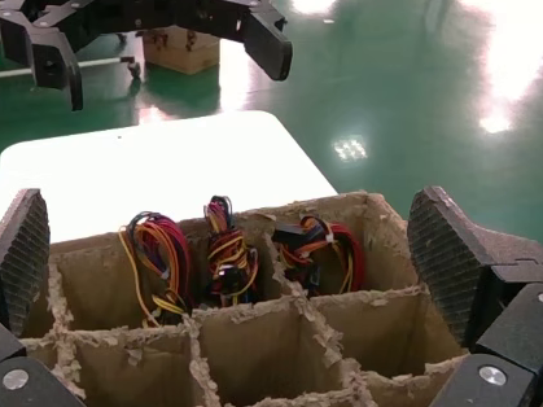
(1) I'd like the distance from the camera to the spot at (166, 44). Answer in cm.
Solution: 316 centimeters or so.
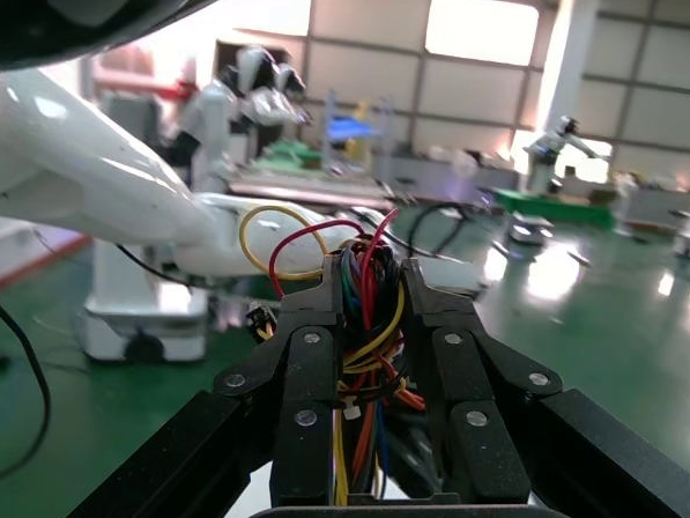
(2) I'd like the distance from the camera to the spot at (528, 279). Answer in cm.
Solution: 494 centimeters or so.
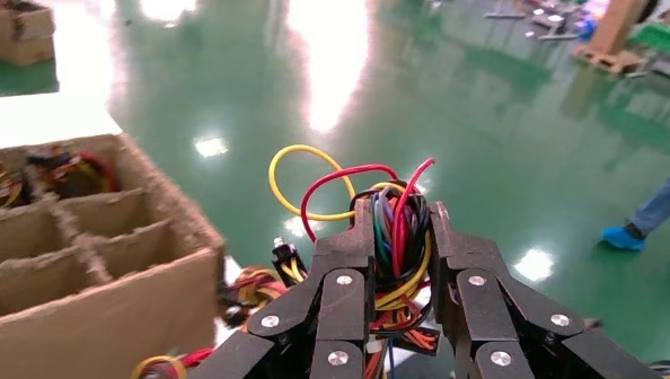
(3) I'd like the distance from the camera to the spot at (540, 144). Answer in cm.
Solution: 357 centimeters or so.
